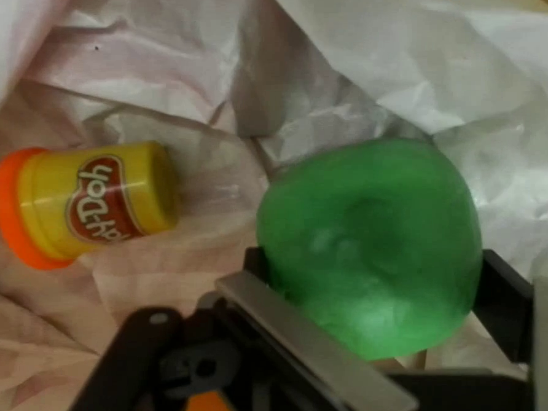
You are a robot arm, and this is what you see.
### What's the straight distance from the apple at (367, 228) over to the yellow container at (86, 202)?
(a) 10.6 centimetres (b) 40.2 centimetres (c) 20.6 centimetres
(a)

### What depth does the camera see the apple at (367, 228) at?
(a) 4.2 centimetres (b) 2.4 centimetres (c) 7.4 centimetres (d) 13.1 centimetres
(d)

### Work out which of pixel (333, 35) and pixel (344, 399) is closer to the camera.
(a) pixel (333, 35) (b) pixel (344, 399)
(b)

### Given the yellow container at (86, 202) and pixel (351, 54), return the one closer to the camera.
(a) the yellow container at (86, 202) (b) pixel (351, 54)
(b)

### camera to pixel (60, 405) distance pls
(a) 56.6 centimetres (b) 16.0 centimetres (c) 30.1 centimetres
(c)

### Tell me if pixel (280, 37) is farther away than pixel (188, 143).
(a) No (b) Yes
(a)

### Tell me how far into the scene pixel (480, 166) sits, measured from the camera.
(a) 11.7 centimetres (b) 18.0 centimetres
(b)

